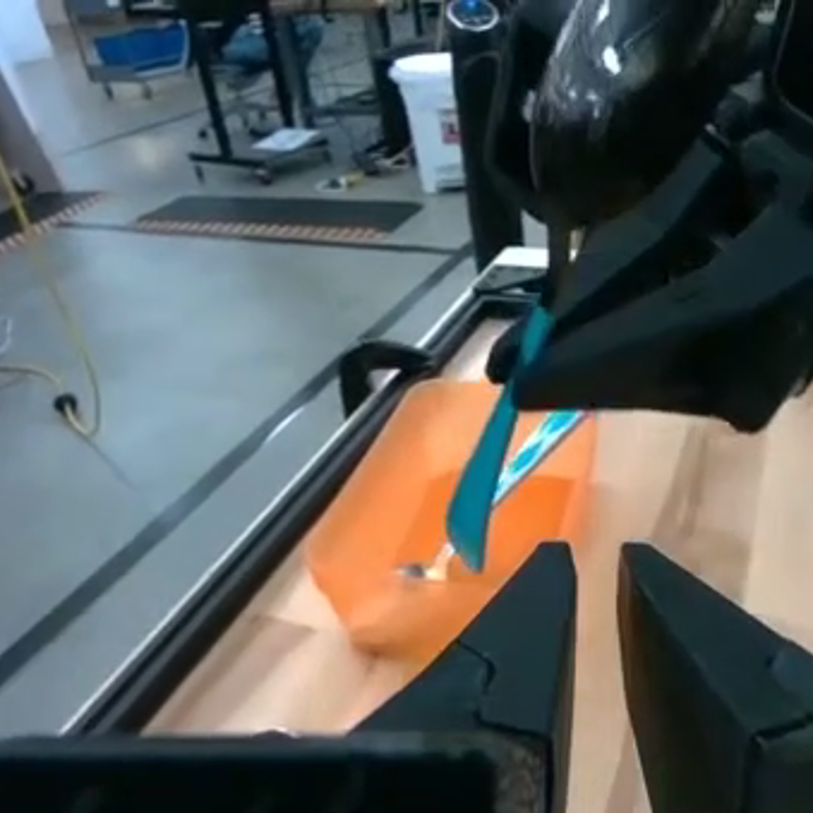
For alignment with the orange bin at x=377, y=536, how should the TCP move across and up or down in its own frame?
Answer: Left: 3.8in / down: 6.0in
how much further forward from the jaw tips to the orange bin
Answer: 12.2in
